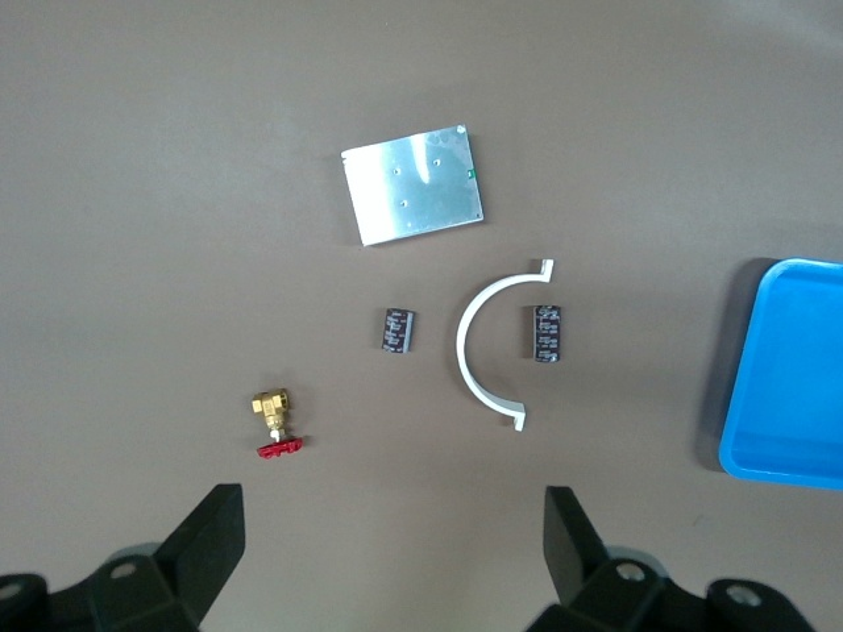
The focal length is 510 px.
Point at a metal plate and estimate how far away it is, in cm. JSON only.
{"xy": [414, 183], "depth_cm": 52.7}
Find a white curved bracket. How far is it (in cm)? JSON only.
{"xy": [514, 408], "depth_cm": 59.1}
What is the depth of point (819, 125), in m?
0.558
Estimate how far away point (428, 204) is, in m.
0.532
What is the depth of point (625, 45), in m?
0.541
